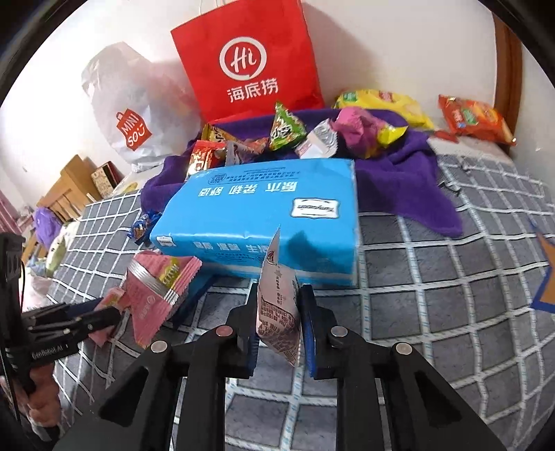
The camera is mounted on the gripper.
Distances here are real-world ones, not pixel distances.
<question>Straight-line distance, the spot at pixel (x=241, y=397) to the spot at pixel (x=148, y=303)? Answer in a sentence.</question>
<answer>That's roughly 91 mm.</answer>
<question>Who's closer to the camera, the spot at pixel (x=189, y=151) or the spot at pixel (x=241, y=397)? Answer in a sentence.</question>
<answer>The closer one is the spot at pixel (x=241, y=397).</answer>
<question>Please tell me the depth of the spot at pixel (x=432, y=306) as seen from the camera. Tell me briefly.</question>
<answer>118 mm from the camera.</answer>
<question>Estimate the distance between the camera and the spot at pixel (x=148, y=303). Tell me briefly.</question>
<answer>Looks like 127 mm.</answer>
<question>I'd like to know the distance between the spot at pixel (x=236, y=93) and the spot at pixel (x=421, y=141). Tell me briefly.</question>
<answer>Around 309 mm.</answer>
<question>What depth would a depth sensor at the camera report for the spot at pixel (x=421, y=141)? Tell me briefly.</question>
<answer>Depth: 176 mm.</answer>
<question>How far back from the lens is the spot at pixel (x=186, y=276)? Answer in a sentence.</question>
<answer>The depth is 141 mm.</answer>
